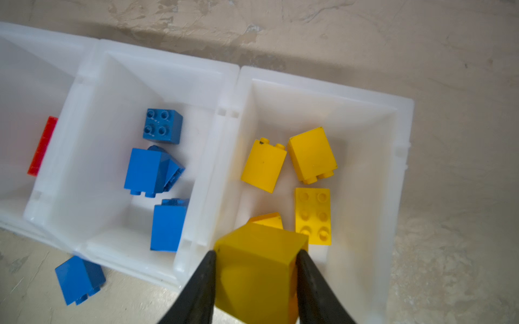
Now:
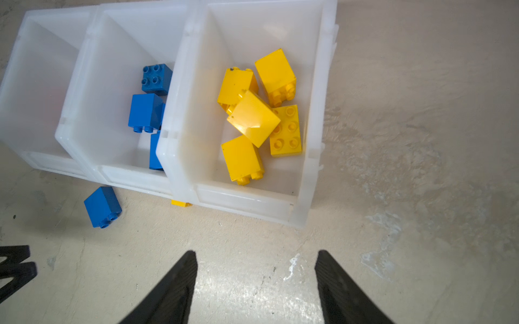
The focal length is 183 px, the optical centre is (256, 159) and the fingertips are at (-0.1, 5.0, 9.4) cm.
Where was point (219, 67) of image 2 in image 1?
[248, 138]
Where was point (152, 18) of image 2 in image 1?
[172, 71]
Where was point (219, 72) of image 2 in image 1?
[246, 143]
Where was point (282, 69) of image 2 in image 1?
[322, 153]
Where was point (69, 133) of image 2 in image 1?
[46, 215]
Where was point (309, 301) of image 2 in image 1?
out of view
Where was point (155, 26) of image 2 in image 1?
[172, 77]
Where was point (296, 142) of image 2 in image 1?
[326, 234]
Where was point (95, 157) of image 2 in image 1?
[77, 235]
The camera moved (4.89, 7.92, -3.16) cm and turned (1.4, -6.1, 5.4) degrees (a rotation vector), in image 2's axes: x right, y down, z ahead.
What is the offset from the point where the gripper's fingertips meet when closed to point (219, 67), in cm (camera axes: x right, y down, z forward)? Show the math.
In image 1: (248, 138)
Lens distortion: small
Without the rotation = (248, 138) rotated by (-1.4, 6.1, -5.4) degrees = (266, 142)
Parallax in y = 142 − 67 = 75 px
Pixels from centre = 142 − 159 = -17 px
Depth = (focal length × move down − pixels from centre × move ahead) ÷ parallax = (183 × 7.92 − (-17) × (-3.16)) ÷ 75 = (1449.36 − 53.72) ÷ 75 = 1395.64 ÷ 75 = 18.6 cm
Right of the camera ≈ -3.8 cm
Down from the camera ≈ -8.8 cm
From the fingertips = (right, down, depth) − fingertips = (-3.8, -8.8, 18.6) − (-0.1, 5.0, 9.4) = (-3.7, -13.8, 9.2) cm
Is that point where the fingertips would close? no
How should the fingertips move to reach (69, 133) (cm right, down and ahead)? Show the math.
In image 1: (46, 215)
Lens distortion: small
Without the rotation = (46, 215) rotated by (-1.4, 6.1, -5.4) degrees = (90, 231)
Parallax in y = 231 − 133 = 98 px
Pixels from centre = 231 − 159 = 72 px
Depth = (focal length × move down − pixels from centre × move ahead) ÷ parallax = (183 × 7.92 − 72 × (-3.16)) ÷ 98 = (1449.36 − (-227.52)) ÷ 98 = 1676.88 ÷ 98 = 17.1 cm
Right of the camera = (x − centre x) × depth ÷ focal length = (69 − 256) × 17.1 ÷ 183 = -17.5 cm
Down from the camera = (y − centre y) × depth ÷ focal length = (133 − 159) × 17.1 ÷ 183 = -2.4 cm
From the fingertips = (right, down, depth) − fingertips = (-17.5, -2.4, 17.1) − (-0.1, 5.0, 9.4) = (-17.4, -7.4, 7.7) cm
Is that point where the fingertips would close? no
